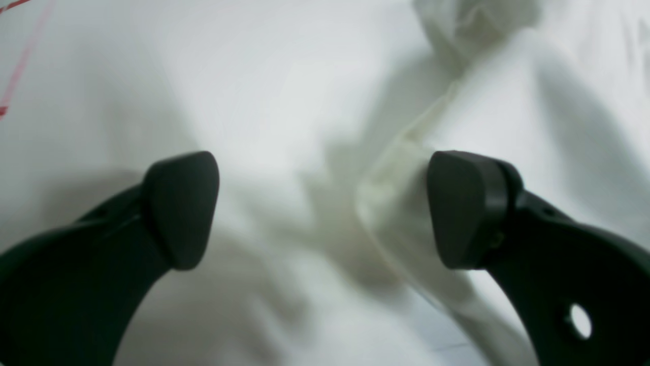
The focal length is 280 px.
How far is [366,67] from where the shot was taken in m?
0.19

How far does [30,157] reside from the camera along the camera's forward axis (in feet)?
0.54

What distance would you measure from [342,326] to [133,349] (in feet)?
0.34

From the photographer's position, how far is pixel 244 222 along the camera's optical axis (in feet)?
0.51

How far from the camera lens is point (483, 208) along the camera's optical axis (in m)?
0.07

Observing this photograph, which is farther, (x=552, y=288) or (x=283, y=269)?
(x=283, y=269)

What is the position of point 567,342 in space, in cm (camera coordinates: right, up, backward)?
(4.8, -3.2, -5.5)

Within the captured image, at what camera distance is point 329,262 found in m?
0.15

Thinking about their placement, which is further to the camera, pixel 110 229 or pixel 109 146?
pixel 109 146

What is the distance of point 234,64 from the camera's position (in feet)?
0.63

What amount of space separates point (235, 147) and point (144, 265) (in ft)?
0.36

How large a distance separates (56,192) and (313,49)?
0.18m

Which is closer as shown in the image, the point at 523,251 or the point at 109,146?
the point at 523,251

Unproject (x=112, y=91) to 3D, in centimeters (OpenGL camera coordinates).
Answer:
(-14.5, 6.3, -18.1)

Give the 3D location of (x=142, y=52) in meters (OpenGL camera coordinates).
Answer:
(-0.132, 0.095, -0.193)

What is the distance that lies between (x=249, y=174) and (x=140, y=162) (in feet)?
0.22

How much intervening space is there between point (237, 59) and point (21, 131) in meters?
0.14

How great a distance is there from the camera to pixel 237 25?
0.667 feet

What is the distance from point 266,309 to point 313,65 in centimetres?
15.6

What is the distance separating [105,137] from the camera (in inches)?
6.70

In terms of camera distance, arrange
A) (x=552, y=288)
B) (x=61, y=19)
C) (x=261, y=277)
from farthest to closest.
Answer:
(x=61, y=19) > (x=261, y=277) > (x=552, y=288)

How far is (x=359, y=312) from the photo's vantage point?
14.0 cm

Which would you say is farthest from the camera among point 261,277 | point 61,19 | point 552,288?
point 61,19
